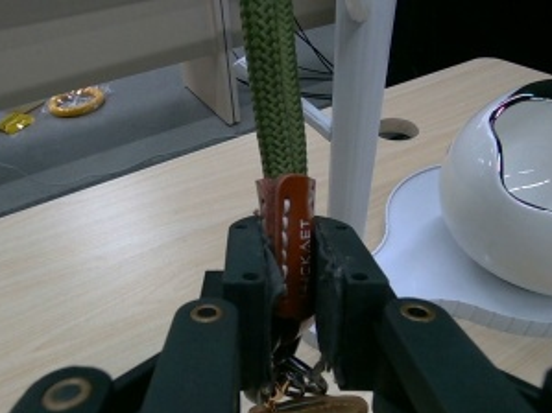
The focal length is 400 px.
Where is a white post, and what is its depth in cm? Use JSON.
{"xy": [372, 39], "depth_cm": 14.4}
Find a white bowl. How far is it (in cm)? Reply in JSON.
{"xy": [543, 183], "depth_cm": 28.3}
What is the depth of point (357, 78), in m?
0.155
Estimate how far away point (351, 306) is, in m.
0.077
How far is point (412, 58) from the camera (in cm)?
127.7
